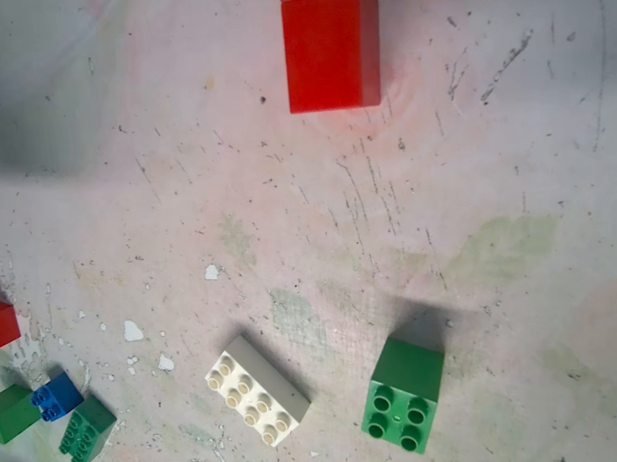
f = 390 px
Operator: How far away does point 247,340 sit from the point where this was shot (mm)? Just the number.
Robot: 257
Operator: Does point 121,154 lie farther from the camera than point 556,36?
Robot: Yes
Operator: What's the depth to point 574,109 (mm)? Just the number.
Robot: 160
